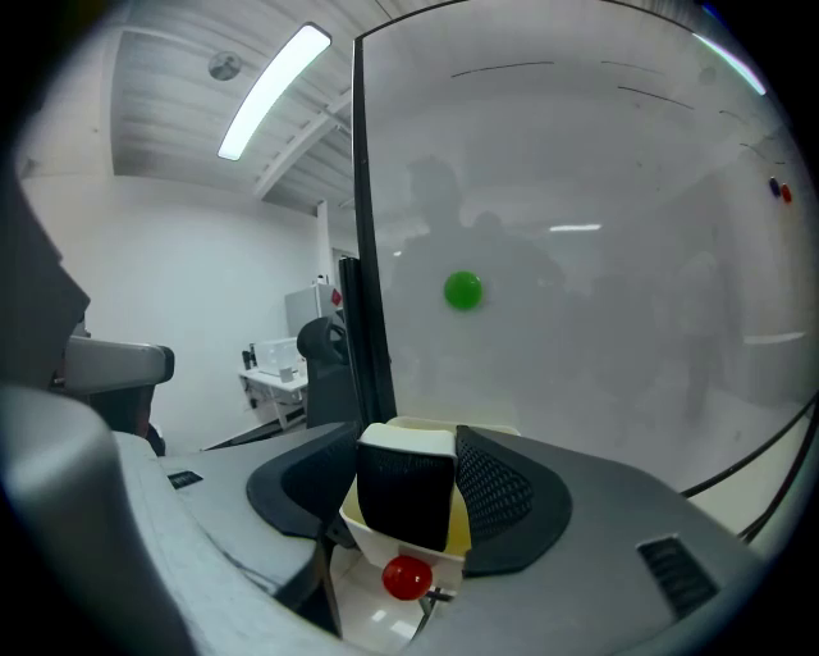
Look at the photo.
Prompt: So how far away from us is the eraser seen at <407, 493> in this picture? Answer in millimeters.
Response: 78 millimeters

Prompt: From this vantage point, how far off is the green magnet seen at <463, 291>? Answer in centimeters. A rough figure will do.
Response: 16 centimeters

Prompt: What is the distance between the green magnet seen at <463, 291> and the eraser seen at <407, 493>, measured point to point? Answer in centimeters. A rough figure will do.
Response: 15 centimeters

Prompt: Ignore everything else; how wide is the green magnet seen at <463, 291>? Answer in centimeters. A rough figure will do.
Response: 3 centimeters

